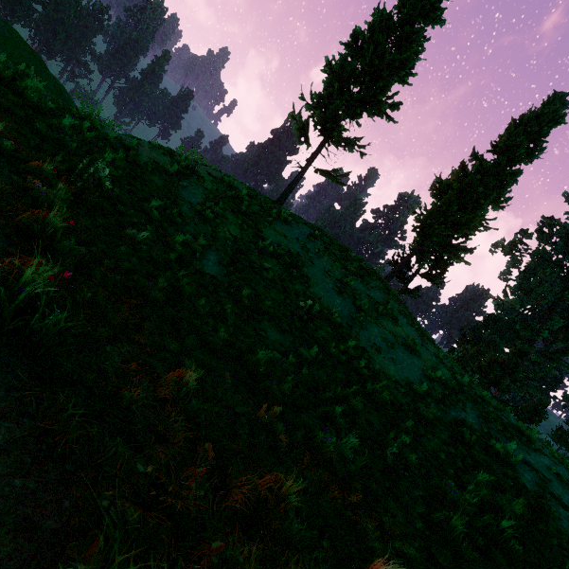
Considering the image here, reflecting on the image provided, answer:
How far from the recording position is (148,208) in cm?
774

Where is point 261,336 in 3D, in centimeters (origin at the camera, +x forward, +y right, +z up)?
(675, -51, -117)

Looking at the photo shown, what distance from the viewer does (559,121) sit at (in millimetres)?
18855

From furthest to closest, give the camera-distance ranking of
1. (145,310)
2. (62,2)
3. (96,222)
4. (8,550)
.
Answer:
(62,2), (96,222), (145,310), (8,550)

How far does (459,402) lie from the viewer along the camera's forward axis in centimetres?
989

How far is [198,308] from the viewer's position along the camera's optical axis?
5.09m

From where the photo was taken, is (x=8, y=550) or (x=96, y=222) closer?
(x=8, y=550)

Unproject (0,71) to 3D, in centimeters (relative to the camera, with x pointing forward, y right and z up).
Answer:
(587, -550, 412)

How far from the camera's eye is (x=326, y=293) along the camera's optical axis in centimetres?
1202

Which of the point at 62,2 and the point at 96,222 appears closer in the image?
the point at 96,222

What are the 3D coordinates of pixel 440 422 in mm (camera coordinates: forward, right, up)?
(7946, 4099, -3636)

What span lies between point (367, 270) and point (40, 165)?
14.5 metres

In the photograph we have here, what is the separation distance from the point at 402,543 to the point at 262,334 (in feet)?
14.5

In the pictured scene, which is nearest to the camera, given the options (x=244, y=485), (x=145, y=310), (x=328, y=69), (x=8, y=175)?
(x=244, y=485)

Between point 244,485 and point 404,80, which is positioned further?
point 404,80

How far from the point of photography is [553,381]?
63.7 meters

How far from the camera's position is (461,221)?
19029 millimetres

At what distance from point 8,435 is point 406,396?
8844mm

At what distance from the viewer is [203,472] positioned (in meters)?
1.75

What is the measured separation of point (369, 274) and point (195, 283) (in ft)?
37.1

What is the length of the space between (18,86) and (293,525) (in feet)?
29.2

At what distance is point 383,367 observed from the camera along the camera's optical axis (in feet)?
31.2

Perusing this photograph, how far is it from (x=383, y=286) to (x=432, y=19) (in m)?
15.0
